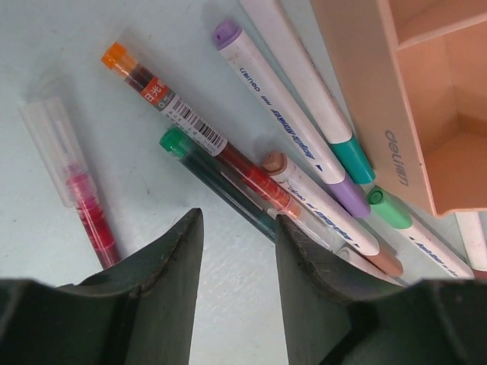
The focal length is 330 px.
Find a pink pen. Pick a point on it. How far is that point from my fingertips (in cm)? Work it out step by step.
Where the fingertips would meet: pixel (237, 222), depth ≈ 14.9 cm
Pink pen: pixel (45, 115), depth ≈ 12.0 cm
Ahead = object depth - fingertip depth = 12.0 - 14.9 = -2.9 cm
Right of the fingertips ≈ -7.1 cm
Down from the fingertips ≈ -4.3 cm
Total distance = √(ahead² + right² + down²) = √((-2.9)² + (-7.1)² + (-4.3)²) = 8.8 cm
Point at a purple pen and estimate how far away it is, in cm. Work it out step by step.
Position in the image: (235, 46)
Opposite edges: (283, 128), (303, 112)
Size in the image = √((303 - 283)² + (128 - 112)²) = 26 px
True size ≈ 1.1 cm
Distance from the camera = focal length × true size / size in the image = 330 × 1.1 / 26 = 14.0 cm
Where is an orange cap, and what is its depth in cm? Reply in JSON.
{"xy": [116, 60], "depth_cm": 12.0}
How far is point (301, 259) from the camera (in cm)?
9.1
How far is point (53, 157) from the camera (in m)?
0.125
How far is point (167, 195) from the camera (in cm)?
15.2
